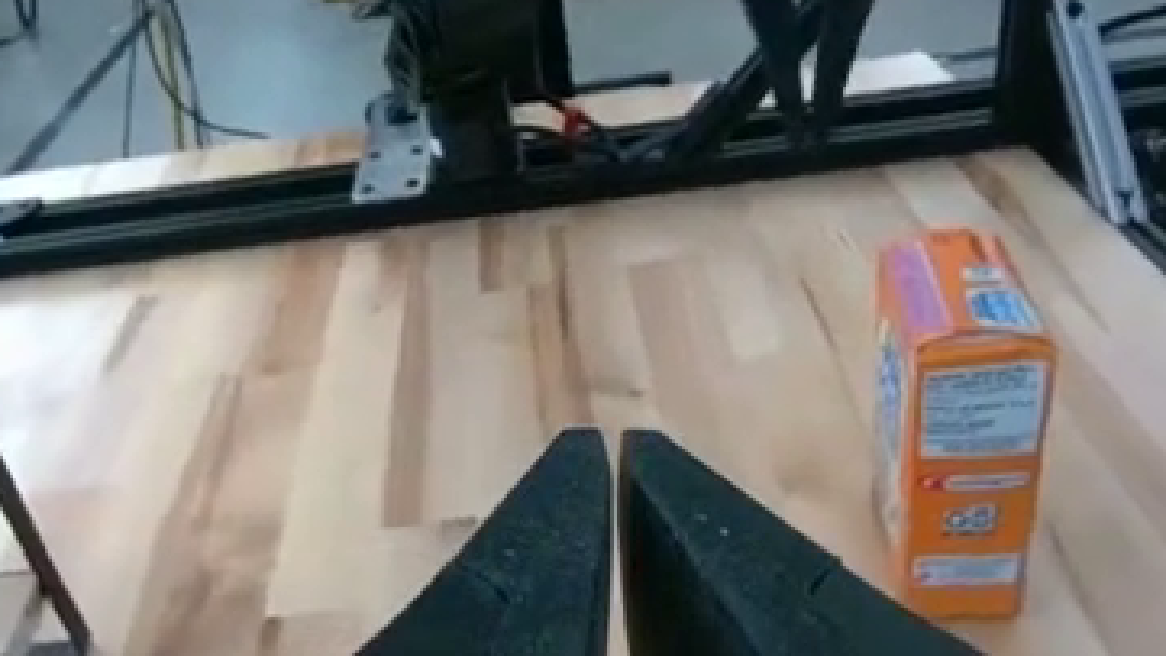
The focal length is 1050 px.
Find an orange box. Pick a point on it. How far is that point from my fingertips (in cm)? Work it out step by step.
Where the fingertips would meet: pixel (613, 473), depth ≈ 11.0 cm
Orange box: pixel (970, 360), depth ≈ 32.2 cm
Ahead = object depth - fingertip depth = 32.2 - 11.0 = 21.2 cm
Right of the fingertips ≈ 13.0 cm
Down from the fingertips ≈ 0.2 cm
Total distance = √(ahead² + right² + down²) = √(21.2² + 13.0² + 0.2²) = 24.9 cm
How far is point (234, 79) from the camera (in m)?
3.367
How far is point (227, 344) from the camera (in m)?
0.602
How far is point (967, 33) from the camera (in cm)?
285.8
